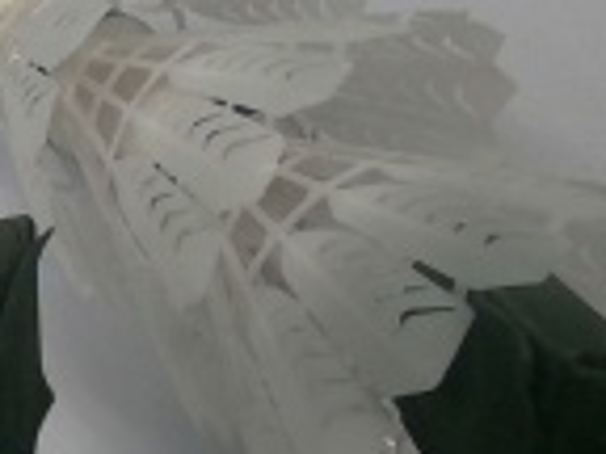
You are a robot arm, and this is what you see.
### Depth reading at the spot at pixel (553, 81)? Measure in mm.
166mm

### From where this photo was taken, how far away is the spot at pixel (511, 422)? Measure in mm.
80mm

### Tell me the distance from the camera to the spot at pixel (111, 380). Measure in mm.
148mm

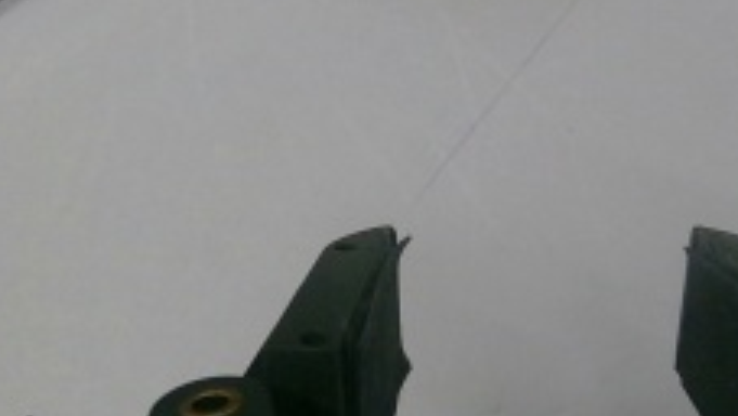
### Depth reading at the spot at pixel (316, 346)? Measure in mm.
76mm

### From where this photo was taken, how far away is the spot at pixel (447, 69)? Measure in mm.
231mm

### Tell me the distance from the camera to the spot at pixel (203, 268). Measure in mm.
206mm

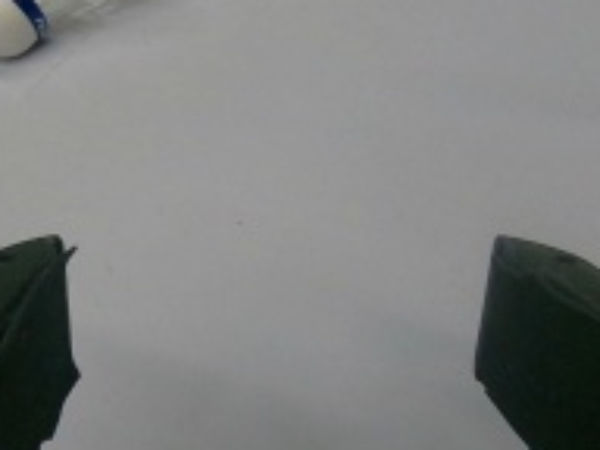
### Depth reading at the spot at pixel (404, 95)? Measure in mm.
212mm

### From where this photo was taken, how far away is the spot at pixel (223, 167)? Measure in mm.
194mm

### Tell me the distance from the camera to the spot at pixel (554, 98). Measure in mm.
206mm

